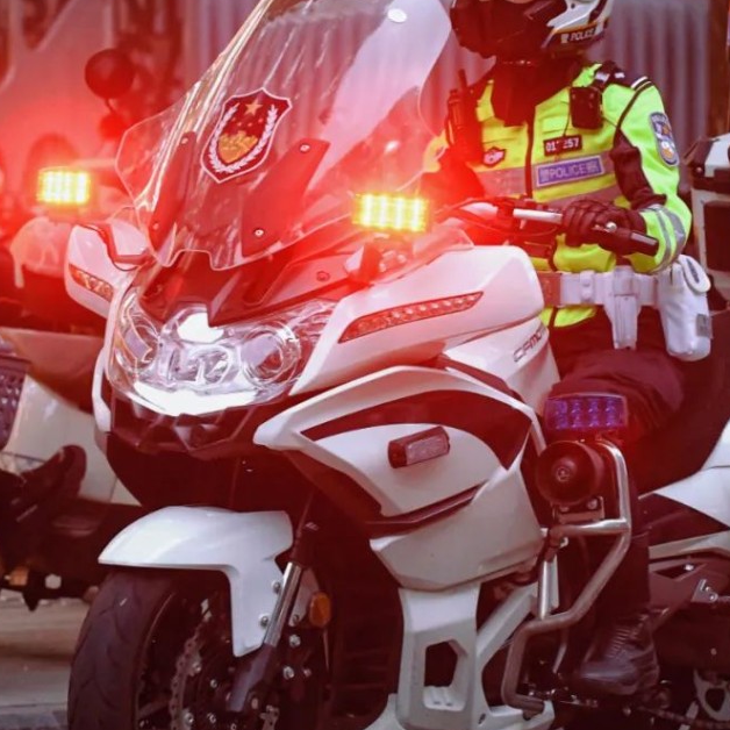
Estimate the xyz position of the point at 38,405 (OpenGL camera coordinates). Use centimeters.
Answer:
(-92, -11, -1767)

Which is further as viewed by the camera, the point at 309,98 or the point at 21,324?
the point at 21,324

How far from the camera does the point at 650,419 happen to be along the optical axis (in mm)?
12987

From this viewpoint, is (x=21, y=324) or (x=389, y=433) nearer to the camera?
(x=389, y=433)

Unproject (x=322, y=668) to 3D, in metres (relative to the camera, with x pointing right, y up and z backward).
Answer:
(-0.08, -0.59, -12.17)

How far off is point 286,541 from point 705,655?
1858 millimetres

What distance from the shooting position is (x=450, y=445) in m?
12.1

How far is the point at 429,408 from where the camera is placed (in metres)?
12.1

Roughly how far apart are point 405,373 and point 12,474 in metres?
5.55

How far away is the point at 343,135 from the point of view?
1219 cm

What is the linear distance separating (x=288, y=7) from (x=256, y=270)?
90 cm

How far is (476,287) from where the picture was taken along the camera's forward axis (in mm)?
12224

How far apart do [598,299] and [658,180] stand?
0.92ft

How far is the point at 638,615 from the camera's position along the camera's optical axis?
42.3ft

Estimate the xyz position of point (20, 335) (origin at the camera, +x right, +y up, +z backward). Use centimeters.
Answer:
(-99, 8, -1792)

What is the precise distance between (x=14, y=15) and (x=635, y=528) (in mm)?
14172

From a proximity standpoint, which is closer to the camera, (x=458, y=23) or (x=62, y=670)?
(x=458, y=23)

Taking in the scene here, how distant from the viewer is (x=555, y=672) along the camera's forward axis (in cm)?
1283

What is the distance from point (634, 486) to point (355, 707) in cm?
84

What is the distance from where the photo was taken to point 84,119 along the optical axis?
1062 inches

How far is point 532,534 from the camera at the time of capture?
499 inches
